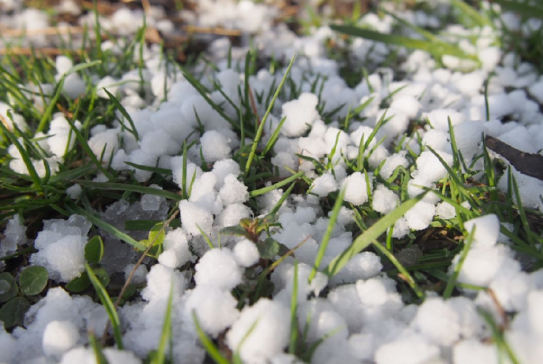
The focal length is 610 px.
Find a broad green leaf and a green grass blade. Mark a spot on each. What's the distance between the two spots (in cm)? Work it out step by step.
Broad green leaf: pixel (370, 236), depth ≈ 15.9 cm
Green grass blade: pixel (405, 41), depth ≈ 25.0 cm
Offset in the image plane ≈ 7.7 cm
Depth offset = 25.0 - 15.9 = 9.1 cm
Total distance = √(offset in the image plane² + depth offset²) = √(7.7² + 9.1²) = 11.9 cm
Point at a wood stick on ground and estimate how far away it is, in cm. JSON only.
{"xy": [135, 269], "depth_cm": 17.1}
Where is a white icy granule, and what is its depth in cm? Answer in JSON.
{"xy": [481, 264], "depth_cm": 15.5}
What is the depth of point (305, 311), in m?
0.15
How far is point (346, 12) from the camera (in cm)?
33.4
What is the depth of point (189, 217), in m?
0.17
